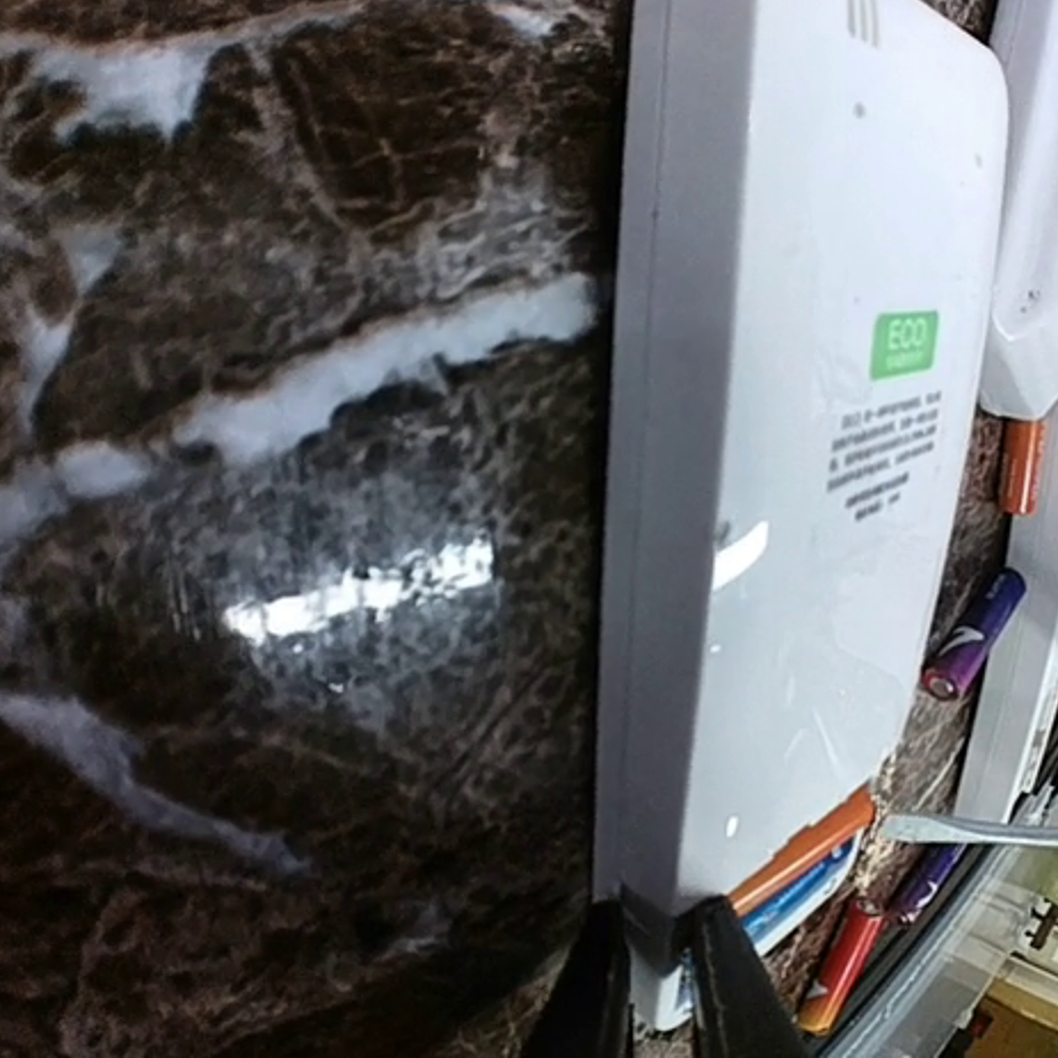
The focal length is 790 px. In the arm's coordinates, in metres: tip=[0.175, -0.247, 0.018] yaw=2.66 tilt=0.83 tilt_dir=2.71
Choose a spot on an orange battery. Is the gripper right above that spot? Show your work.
Orange battery: at (1024, 439)
Going straight down, the gripper lands at: (661, 928)
Error right in the picture ≈ 0.129 m
Error up in the picture ≈ 0.037 m
Picture right, in the arm's axes = (cos(yaw), sin(yaw)) = (cos(2.66), sin(2.66)) = (-0.886, 0.463)
Picture up, in the arm's axes = (-sin(yaw), cos(yaw)) = (-0.463, -0.886)
Move = error right × picture right + error up × picture up = 0.129 × (-0.886, 0.463) + 0.037 × (-0.463, -0.886) = (-0.131, 0.027) m
Goal = tip + move = (0.175, -0.247) + (-0.131, 0.027) = (0.044, -0.220) m
Distance to move = √((-0.131)² + 0.027²) = 0.134 m
Lined up (within 0.02 m)? 0.134 ≥ 0.02, so no
